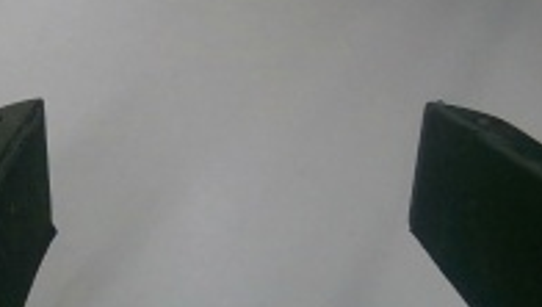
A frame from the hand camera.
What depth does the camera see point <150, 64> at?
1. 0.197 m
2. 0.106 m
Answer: 1.
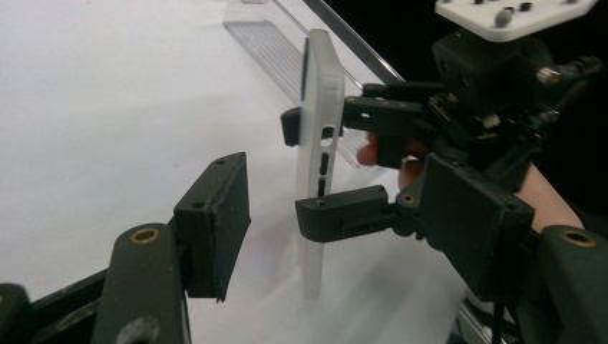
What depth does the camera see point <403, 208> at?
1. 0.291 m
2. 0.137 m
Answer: 2.
